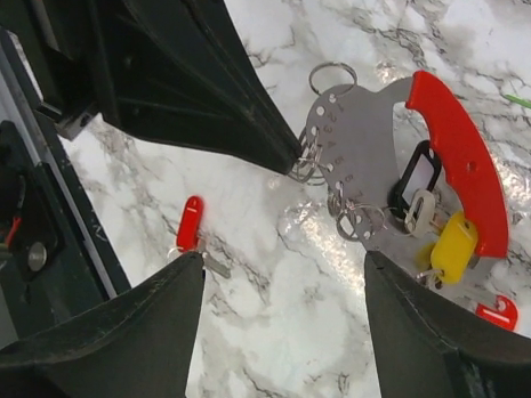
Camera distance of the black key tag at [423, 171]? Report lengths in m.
~0.228m

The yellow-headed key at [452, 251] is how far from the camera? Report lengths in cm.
~23.2cm

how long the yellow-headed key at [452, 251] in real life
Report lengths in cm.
~3.5cm

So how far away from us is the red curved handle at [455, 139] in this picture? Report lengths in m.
~0.226m

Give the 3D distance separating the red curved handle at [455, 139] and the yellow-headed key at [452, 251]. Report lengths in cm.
~5.7cm

